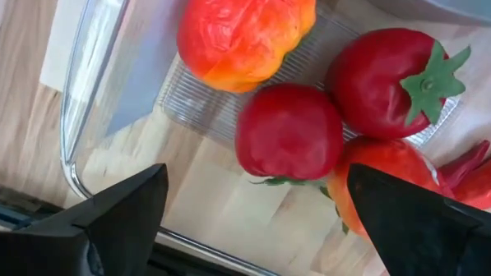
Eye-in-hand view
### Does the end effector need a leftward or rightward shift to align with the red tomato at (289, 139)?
For the red tomato at (289, 139), it's right.

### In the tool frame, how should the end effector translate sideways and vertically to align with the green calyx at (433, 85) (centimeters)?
You'd move 9 cm right and 3 cm up.

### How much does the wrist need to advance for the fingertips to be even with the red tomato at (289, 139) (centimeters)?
Roughly 4 cm.

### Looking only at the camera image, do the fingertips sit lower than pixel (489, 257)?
No.

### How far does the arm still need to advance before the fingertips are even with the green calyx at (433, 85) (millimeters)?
Still 39 mm.

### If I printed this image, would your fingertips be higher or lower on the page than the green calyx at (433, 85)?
In the image, the fingertips appear lower than the green calyx at (433, 85).

